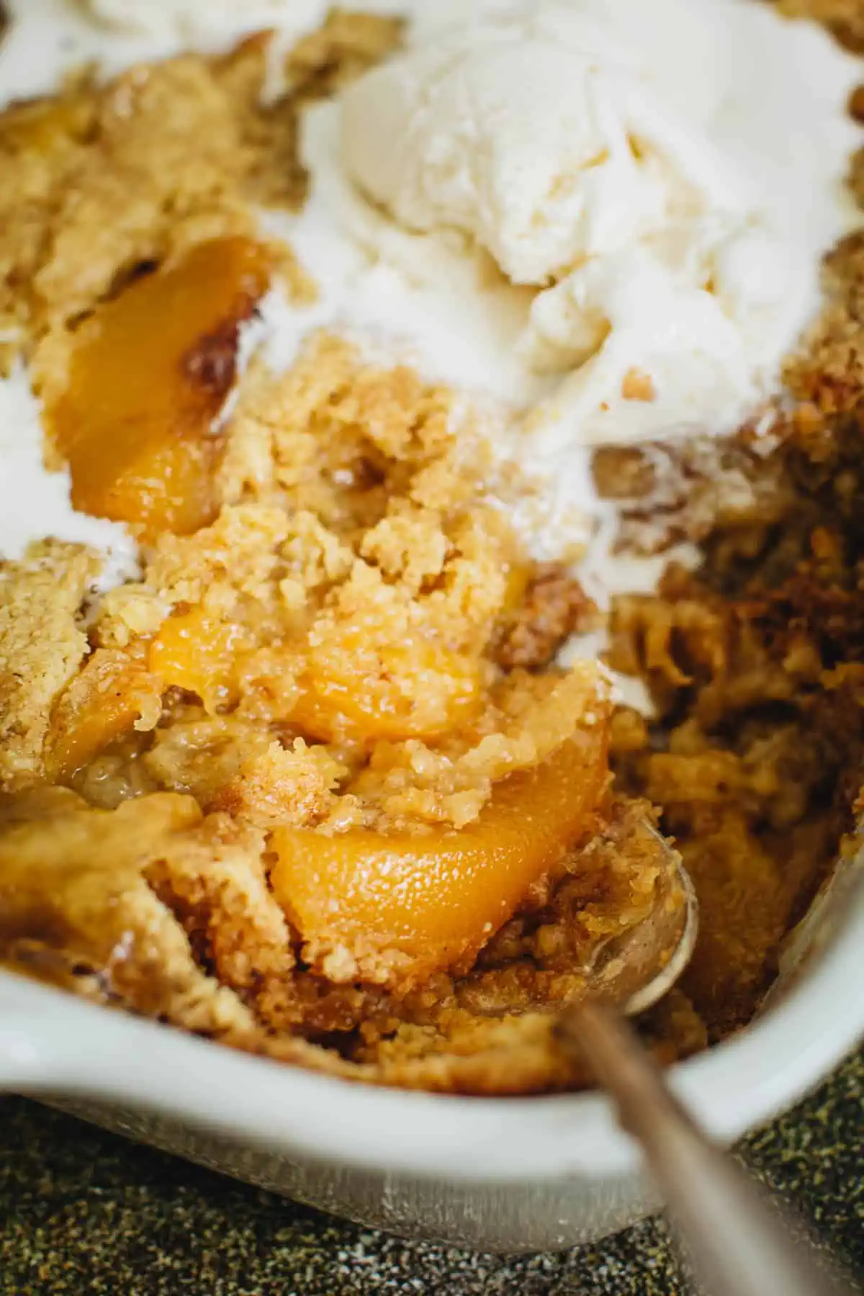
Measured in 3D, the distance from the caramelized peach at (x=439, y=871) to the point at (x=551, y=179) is 13.3 centimetres.
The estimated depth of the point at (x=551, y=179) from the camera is 33.8 centimetres.
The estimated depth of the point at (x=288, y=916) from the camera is 28.0 centimetres.
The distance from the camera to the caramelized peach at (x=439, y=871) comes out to 28.3 centimetres.
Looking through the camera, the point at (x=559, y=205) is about 33.7 centimetres away.
